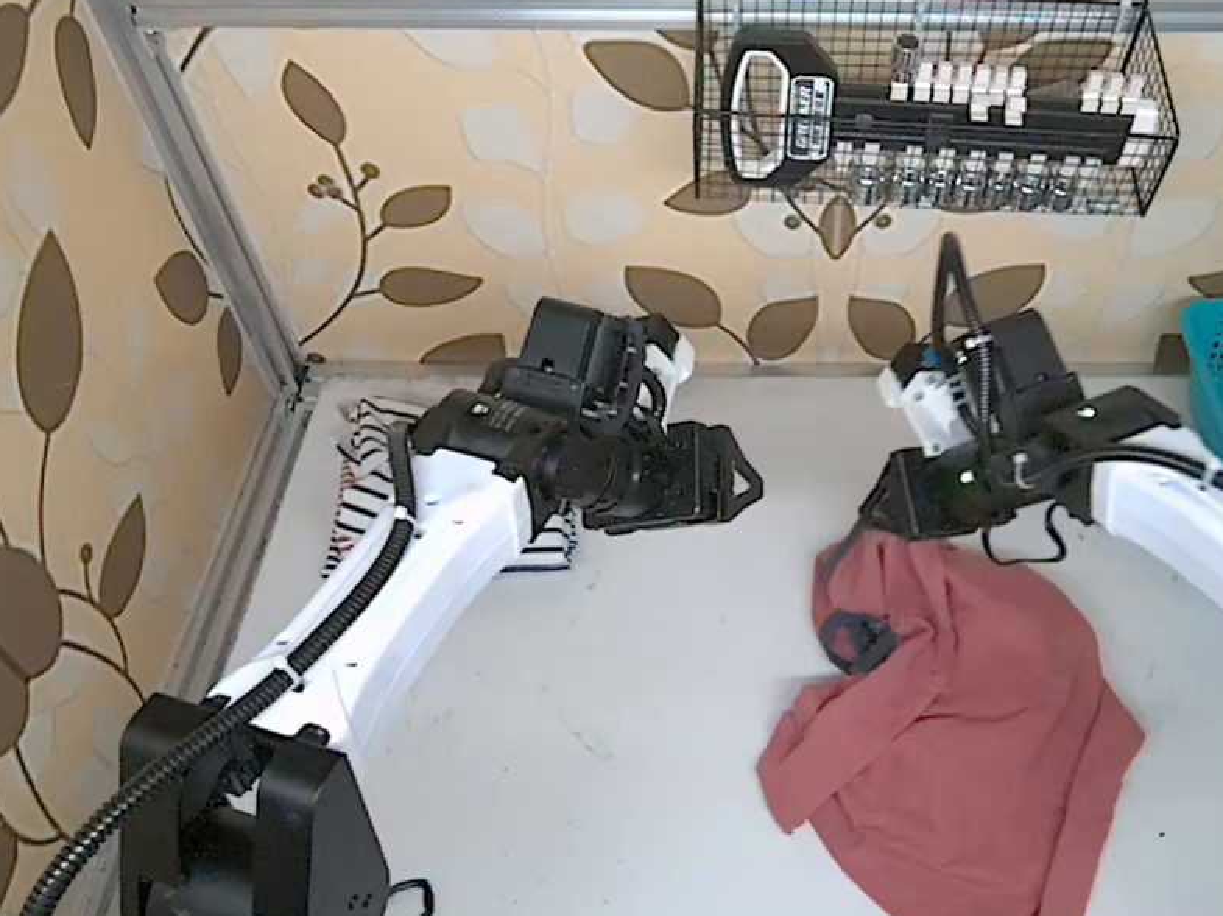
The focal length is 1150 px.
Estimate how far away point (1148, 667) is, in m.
0.998
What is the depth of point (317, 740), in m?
0.466
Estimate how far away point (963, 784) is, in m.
0.921
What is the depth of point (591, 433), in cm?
70.6
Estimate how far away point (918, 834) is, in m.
0.905
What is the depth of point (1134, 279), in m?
1.177
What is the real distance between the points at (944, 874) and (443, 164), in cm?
76.6
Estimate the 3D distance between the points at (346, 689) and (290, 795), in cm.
5.3
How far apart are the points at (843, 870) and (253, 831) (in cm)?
50.2
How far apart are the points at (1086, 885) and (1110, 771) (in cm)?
9.7
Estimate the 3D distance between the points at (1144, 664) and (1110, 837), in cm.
16.3
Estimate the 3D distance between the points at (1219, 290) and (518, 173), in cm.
71.2
